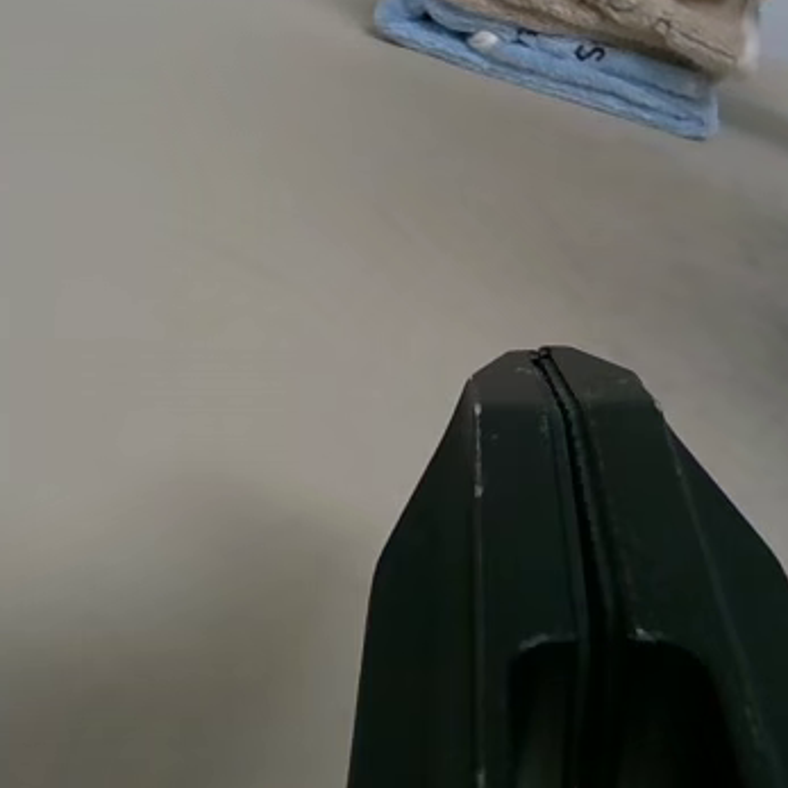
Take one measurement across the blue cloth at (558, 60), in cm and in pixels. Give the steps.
Actual span ≈ 15.8 cm
Endpoints: (381, 1), (716, 114)
Apparent span = √((716 - 381)² + (114 - 1)²) = 354 px
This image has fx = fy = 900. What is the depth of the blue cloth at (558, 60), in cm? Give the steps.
Distance from the camera = focal length × actual span / apparent span = 900 × 15.8 / 354 = 40.2 cm
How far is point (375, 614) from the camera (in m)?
0.064
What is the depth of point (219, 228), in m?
0.226
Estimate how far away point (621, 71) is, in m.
0.388
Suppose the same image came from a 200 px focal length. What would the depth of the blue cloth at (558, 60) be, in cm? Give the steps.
Distance from the camera = focal length × actual span / apparent span = 200 × 15.8 / 354 = 8.9 cm
